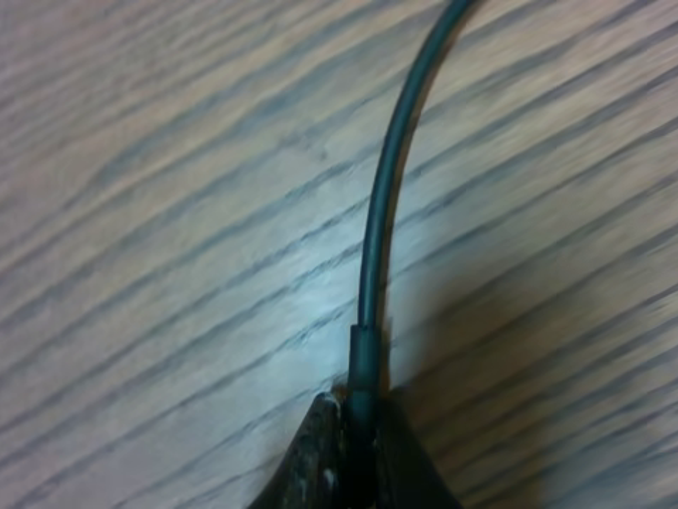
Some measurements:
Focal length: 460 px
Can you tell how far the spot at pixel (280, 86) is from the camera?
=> 11.6 cm.
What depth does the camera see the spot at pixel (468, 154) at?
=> 10.7 cm.
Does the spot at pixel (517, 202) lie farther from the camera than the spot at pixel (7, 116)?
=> Nope.
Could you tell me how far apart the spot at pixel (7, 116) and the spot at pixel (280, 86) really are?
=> 7.5 cm.
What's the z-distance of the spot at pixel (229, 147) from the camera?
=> 11.7 cm.
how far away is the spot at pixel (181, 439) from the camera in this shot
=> 11.0 cm.
